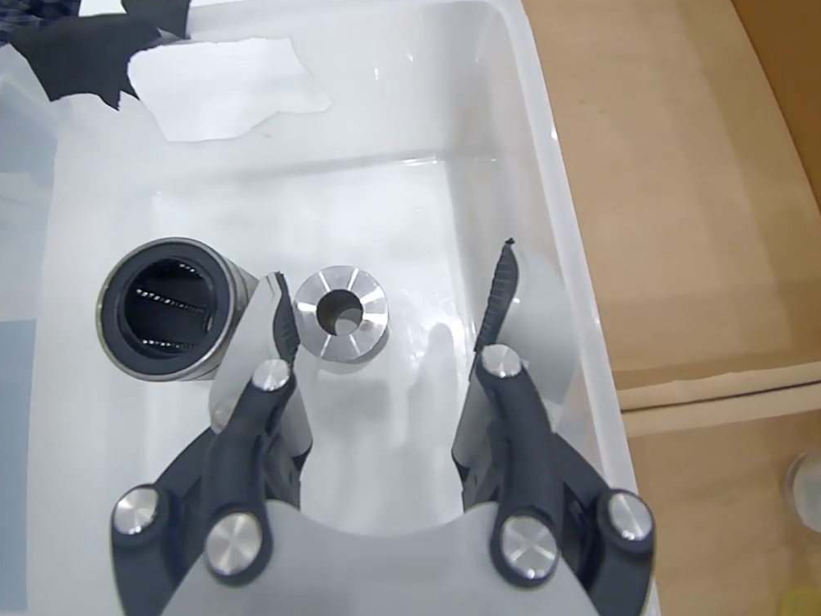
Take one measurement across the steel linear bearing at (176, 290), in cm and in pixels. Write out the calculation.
Actual span ≈ 5.2 cm
Edge pixels: (136, 377), (200, 242)
Span in pixels = √((200 - 136)² + (377 - 242)²) = 149 px
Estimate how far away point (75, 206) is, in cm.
21.5
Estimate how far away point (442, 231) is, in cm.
21.6
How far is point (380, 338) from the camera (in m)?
0.158
